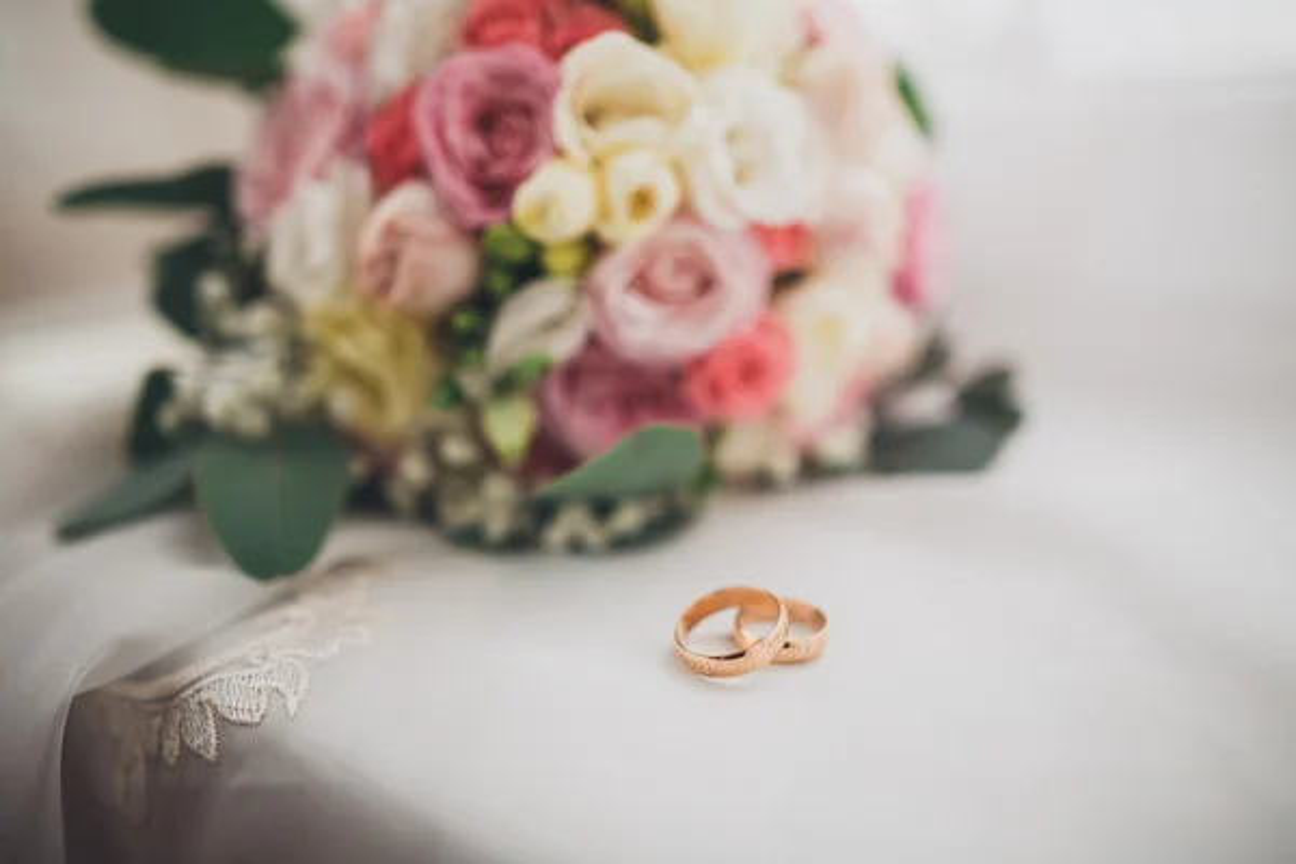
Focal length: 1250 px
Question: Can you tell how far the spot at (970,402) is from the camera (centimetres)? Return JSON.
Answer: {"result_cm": 38.3}

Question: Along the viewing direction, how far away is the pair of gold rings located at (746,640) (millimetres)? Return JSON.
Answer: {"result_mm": 263}

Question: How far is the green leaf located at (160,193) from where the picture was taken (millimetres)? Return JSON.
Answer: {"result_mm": 370}

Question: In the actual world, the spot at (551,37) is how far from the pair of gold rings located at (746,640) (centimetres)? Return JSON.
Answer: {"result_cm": 15.1}

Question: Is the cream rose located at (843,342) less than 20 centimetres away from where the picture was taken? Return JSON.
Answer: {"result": false}

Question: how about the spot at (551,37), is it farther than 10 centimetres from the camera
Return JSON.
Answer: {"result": true}

